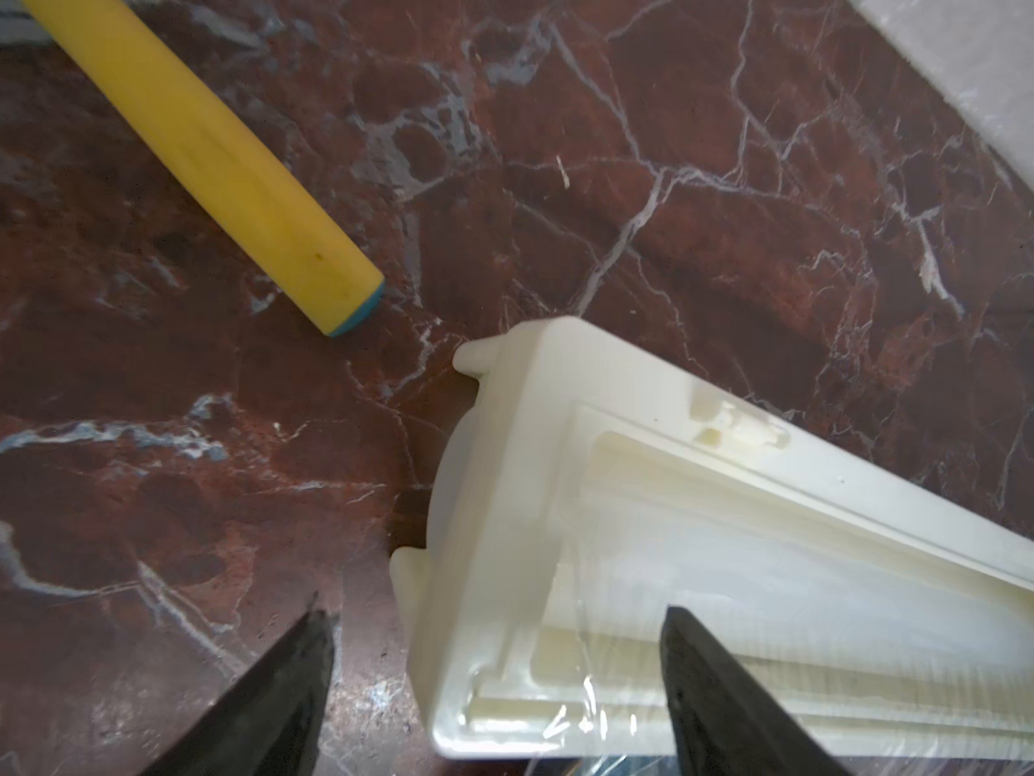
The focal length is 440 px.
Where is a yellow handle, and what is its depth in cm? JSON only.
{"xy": [223, 165], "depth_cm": 11.2}
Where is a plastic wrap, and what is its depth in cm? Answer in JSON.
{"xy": [547, 535], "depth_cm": 9.6}
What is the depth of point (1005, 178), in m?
0.318
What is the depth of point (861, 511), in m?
0.142
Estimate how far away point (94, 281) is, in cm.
12.4
